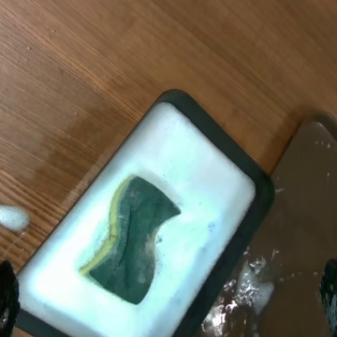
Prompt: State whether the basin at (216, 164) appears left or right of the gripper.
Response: right

